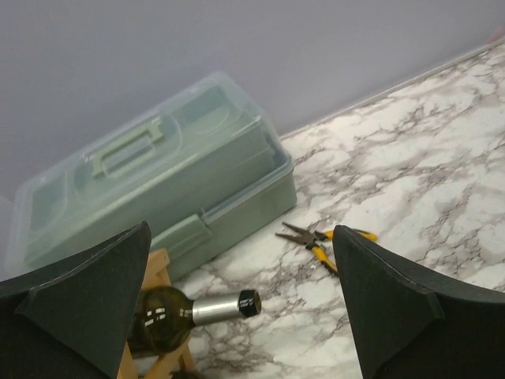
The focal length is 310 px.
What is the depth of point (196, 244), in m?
0.480
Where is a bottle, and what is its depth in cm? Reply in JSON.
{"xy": [166, 320], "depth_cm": 32.4}
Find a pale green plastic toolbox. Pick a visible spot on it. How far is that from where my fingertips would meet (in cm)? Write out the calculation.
Where the fingertips would meet: pixel (241, 232), depth: about 14.9 cm
Pale green plastic toolbox: pixel (199, 169), depth: about 42.7 cm
Ahead = object depth - fingertip depth = 42.7 - 14.9 = 27.8 cm
Right of the fingertips: about -7.0 cm
Down from the fingertips: about -5.2 cm
Straight-line distance = sqrt(ahead^2 + right^2 + down^2) = sqrt(27.8^2 + (-7.0)^2 + (-5.2)^2) = 29.1 cm
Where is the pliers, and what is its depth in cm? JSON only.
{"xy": [309, 238], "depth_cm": 50.7}
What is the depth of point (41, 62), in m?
0.481
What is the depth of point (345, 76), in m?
0.641
